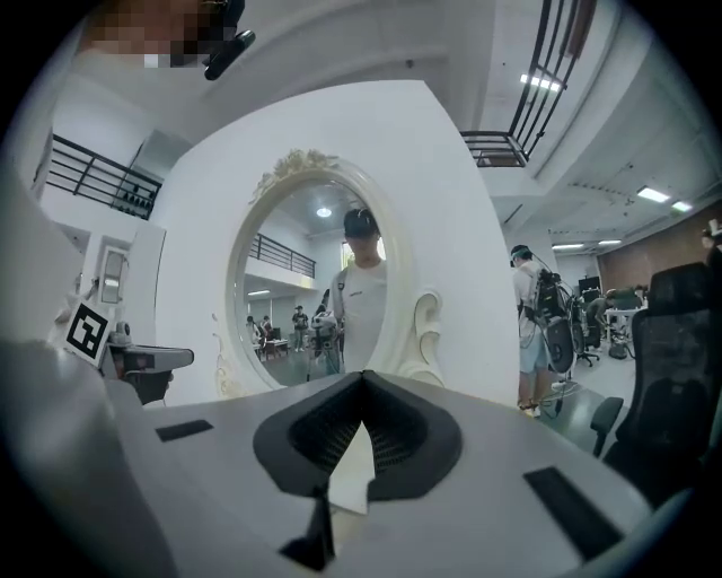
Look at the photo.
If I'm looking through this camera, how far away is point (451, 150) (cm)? Roughly 33.7 centimeters.
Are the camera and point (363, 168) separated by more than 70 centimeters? No.
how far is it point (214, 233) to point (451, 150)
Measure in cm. Roughly 78.4 centimeters.
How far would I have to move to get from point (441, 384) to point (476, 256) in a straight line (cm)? Roughly 24.3 centimeters.
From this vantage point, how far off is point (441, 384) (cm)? Roughly 24.8 centimeters.
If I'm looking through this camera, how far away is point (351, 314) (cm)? Roughly 33.4 centimeters.
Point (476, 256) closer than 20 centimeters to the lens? No.
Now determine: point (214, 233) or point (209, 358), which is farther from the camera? Point (214, 233).
